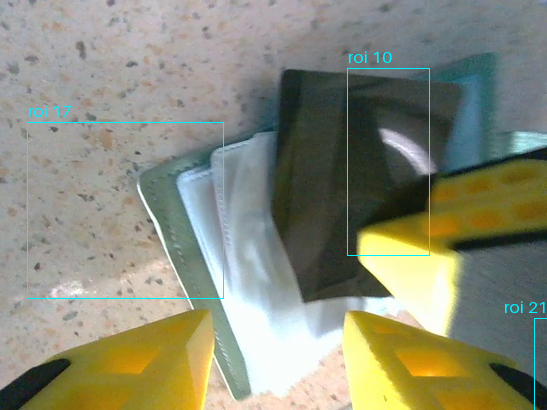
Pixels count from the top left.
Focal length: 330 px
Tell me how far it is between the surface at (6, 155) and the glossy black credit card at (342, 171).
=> 9.7 centimetres.
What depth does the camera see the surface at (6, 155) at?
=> 9.0 centimetres.
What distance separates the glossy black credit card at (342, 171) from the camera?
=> 10.8 centimetres.
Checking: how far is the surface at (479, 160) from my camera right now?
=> 16.4 centimetres.
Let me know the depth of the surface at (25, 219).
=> 9.6 centimetres.
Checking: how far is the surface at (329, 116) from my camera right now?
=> 10.1 centimetres.
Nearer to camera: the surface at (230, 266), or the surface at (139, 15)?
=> The surface at (139, 15).
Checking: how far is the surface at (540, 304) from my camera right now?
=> 8.6 centimetres.
